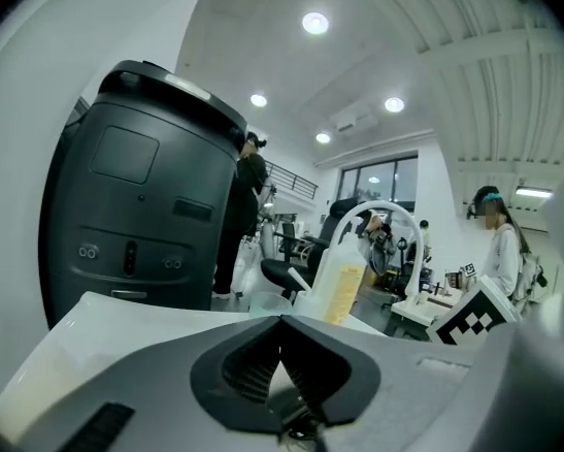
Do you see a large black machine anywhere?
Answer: yes
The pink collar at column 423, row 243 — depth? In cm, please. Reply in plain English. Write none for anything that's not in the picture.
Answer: none
